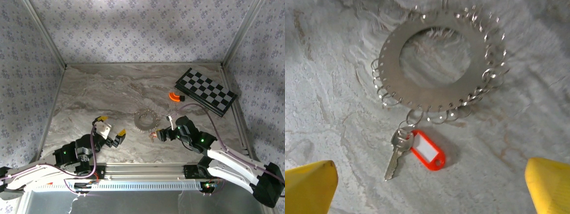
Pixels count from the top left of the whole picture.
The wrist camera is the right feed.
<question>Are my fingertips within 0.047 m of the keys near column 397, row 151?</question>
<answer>No</answer>
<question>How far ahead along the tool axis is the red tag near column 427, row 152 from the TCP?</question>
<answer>0.080 m</answer>
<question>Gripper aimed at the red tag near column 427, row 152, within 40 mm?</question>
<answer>No</answer>
